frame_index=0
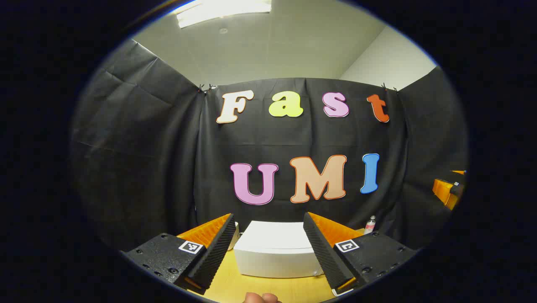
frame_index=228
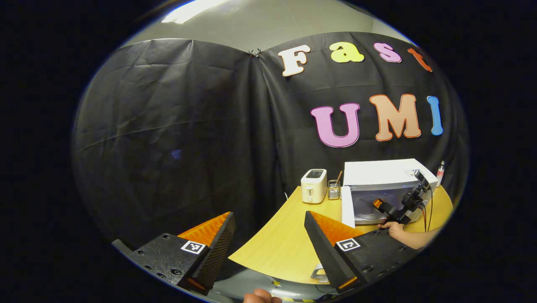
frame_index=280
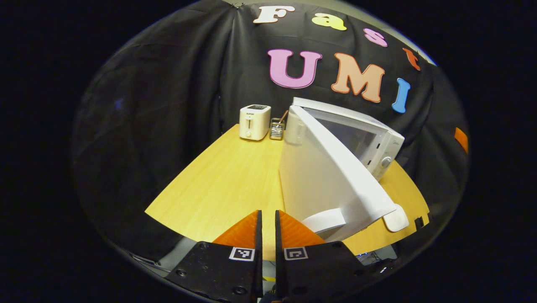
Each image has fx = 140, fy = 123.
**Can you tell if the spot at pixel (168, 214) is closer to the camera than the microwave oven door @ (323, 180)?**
nope

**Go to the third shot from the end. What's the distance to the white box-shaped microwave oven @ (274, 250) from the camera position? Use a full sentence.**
In camera coordinates, the white box-shaped microwave oven @ (274, 250) has a depth of 13.2 inches.

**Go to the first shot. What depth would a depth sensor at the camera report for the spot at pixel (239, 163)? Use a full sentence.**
The spot at pixel (239, 163) is at a depth of 32.6 inches.

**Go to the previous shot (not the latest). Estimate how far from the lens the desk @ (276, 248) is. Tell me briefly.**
From the lens, the desk @ (276, 248) is about 16.0 inches away.

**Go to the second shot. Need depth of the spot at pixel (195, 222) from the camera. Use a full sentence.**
The distance from the camera to the spot at pixel (195, 222) is 19.6 inches.

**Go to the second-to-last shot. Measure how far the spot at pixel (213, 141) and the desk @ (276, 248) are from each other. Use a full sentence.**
The distance of the spot at pixel (213, 141) from the desk @ (276, 248) is about 24.3 inches.

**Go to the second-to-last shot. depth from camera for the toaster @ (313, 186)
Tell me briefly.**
The toaster @ (313, 186) is at a depth of 25.5 inches.

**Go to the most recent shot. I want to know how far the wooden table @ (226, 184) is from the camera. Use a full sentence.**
Measured from the camera, the wooden table @ (226, 184) is 15.2 inches away.

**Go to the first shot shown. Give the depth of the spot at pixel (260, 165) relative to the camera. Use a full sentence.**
From where the picture was taken, the spot at pixel (260, 165) is about 31.3 inches away.

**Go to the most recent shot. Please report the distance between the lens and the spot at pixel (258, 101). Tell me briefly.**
The depth of the spot at pixel (258, 101) is 30.9 inches.

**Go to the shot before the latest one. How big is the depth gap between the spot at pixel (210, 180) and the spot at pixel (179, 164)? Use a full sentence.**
From the camera, the spot at pixel (210, 180) is more distant than the spot at pixel (179, 164) by 4.5 inches.

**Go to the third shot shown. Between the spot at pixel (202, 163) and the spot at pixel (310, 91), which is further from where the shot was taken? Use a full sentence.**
Given the spot at pixel (310, 91) and the spot at pixel (202, 163), the farther one from the lens is the spot at pixel (310, 91).

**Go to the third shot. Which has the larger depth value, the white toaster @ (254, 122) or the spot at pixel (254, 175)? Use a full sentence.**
Seen from the camera, of the white toaster @ (254, 122) and the spot at pixel (254, 175) the further one is the white toaster @ (254, 122).

